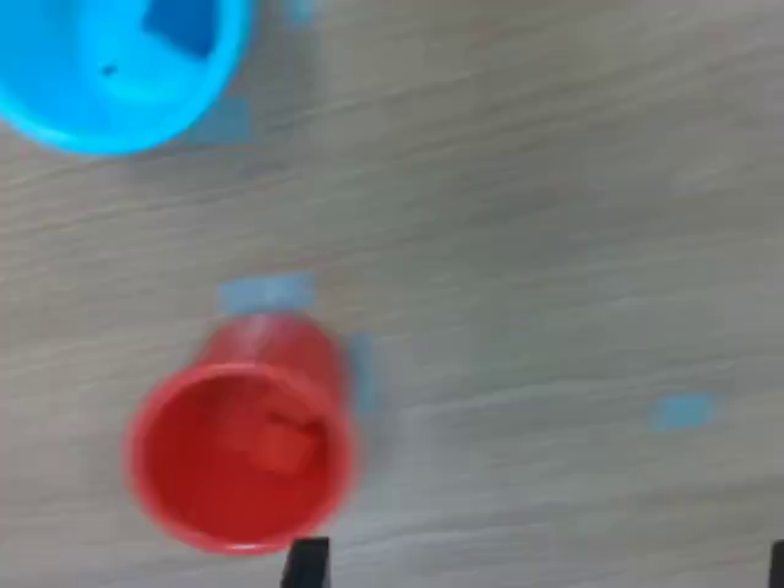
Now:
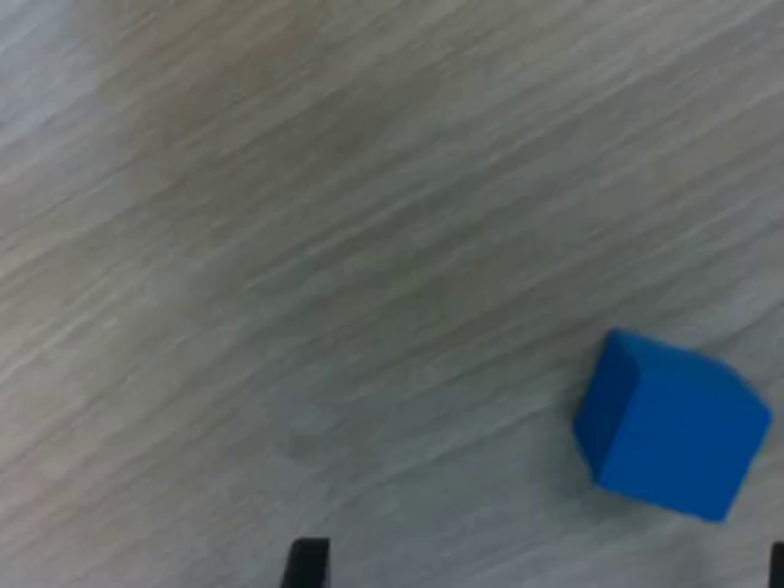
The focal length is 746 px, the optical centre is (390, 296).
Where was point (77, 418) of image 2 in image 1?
[636, 72]
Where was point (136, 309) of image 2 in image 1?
[700, 22]
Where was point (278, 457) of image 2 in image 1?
[724, 127]
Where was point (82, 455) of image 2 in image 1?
[626, 93]
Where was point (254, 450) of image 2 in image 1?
[714, 119]
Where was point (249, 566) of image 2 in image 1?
[676, 183]
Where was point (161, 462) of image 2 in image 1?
[664, 111]
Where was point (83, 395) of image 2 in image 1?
[647, 60]
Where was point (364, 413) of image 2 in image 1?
[779, 118]
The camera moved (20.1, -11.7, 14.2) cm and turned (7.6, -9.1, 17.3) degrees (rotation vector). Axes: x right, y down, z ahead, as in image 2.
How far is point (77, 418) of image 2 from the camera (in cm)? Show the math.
In image 1: (636, 72)
Lens distortion: small
Without the rotation = (636, 72) rotated by (-7.6, 9.1, -17.3) degrees = (695, 84)
Disparity in x = 695 − 77 = 618 px
Pixels from centre = 695 − 390 = 305 px
Depth = (focal length × move right − pixels from centre × move ahead) ÷ disparity = (746 × 20.1 − 305 × 14.2) ÷ 618 = (14994.6 − 4331) ÷ 618 = 10663.6 ÷ 618 = 17.3 cm
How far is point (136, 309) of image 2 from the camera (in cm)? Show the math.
In image 1: (700, 22)
Lens distortion: small
Without the rotation = (700, 22) rotated by (-7.6, 9.1, -17.3) degrees = (742, 15)
Disparity in x = 742 − 136 = 606 px
Pixels from centre = 742 − 390 = 352 px
Depth = (focal length × move right − pixels from centre × move ahead) ÷ disparity = (746 × 20.1 − 352 × 14.2) ÷ 606 = (14994.6 − 4998.4) ÷ 606 = 9996.2 ÷ 606 = 16.5 cm
